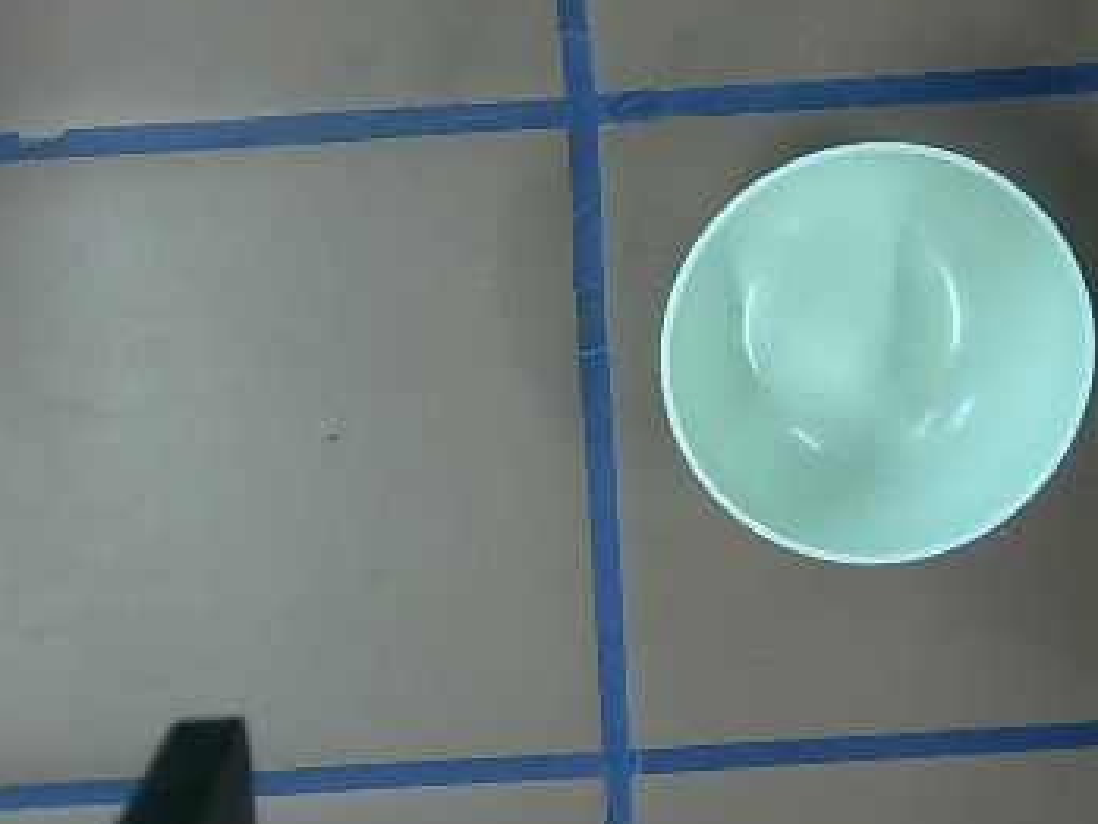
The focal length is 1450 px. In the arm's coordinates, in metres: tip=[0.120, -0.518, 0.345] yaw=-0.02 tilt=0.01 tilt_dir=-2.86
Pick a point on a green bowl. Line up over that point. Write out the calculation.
Green bowl: at (876, 319)
Going straight down, the gripper lands at: (627, 287)
Error right in the image ≈ 0.086 m
Error up in the image ≈ -0.012 m
Image right, in the arm's axes = (cos(yaw), sin(yaw)) = (cos(-0.02), sin(-0.02)) = (1.000, -0.020)
Image up, in the arm's axes = (-sin(yaw), cos(yaw)) = (0.020, 1.000)
Move = error right * image right + error up * image up = 0.086 * (1.000, -0.020) + (-0.012) * (0.020, 1.000) = (0.086, -0.014) m
New position = tip + move = (0.120, -0.518) + (0.086, -0.014) = (0.206, -0.532) m
Distance to move = sqrt(0.086^2 + (-0.014)^2) = 0.087 m
Lined up before moving (within 0.02 m)? 0.087 >= 0.02, so no
